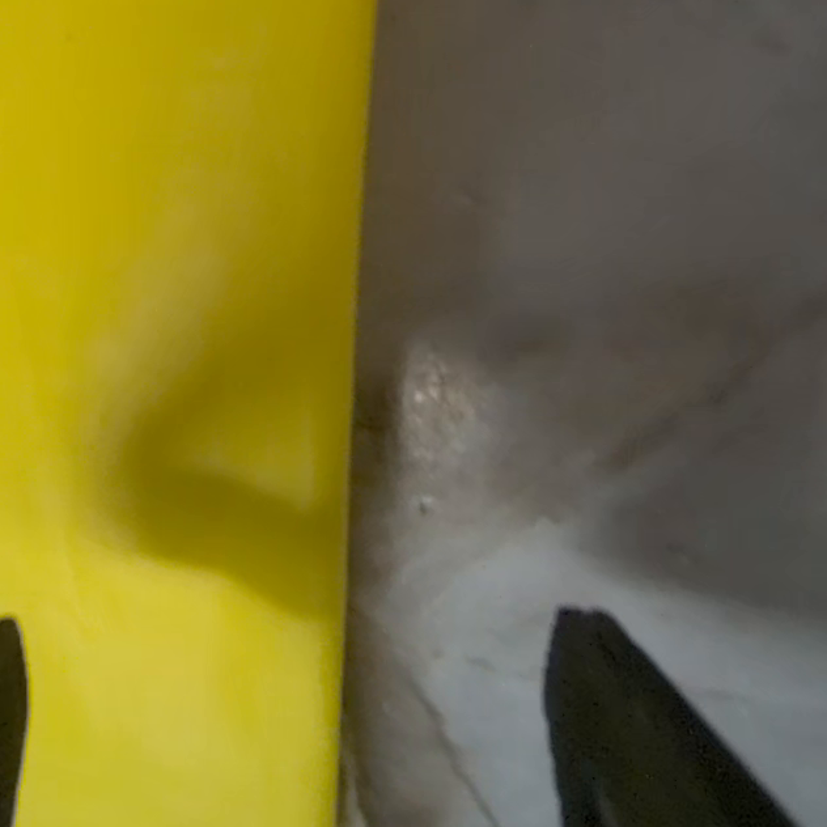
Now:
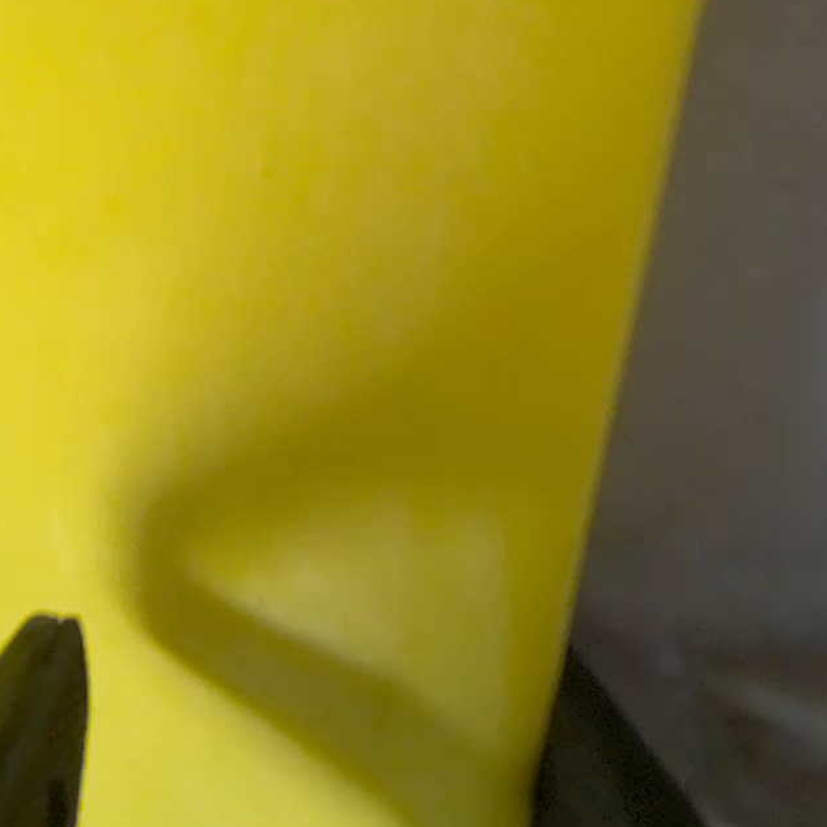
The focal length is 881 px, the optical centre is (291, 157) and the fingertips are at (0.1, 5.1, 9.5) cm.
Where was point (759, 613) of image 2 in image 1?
[403, 350]
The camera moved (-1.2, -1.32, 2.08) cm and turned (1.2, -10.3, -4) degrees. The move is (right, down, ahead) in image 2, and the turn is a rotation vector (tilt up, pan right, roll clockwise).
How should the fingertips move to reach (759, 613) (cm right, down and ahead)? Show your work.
Same point in image 1: (403, 350)
Lens distortion: small
Corrected for the turn = (403, 350) rotated by (-1.2, 10.3, 4) degrees = (555, 391)
Disparity in y = 391 − 613 = -222 px
Pixels from centre = 391 − 157 = 234 px
Depth = (focal length × move down − pixels from centre × move ahead) / disparity = (881 × (-1.32) − 234 × 2.08) / (-222) = (-1162.92 − 486.72) / (-222) = -1649.64 / (-222) = 7.4 cm
Right of the camera ≈ 4.0 cm
Down from the camera ≈ 3.6 cm
Offset = (right, down, depth) − fingertips = (4.0, 3.6, 7.4) − (0.1, 5.1, 9.5) = (3.9, -1.5, -2.1) cm
Between the fingers? no
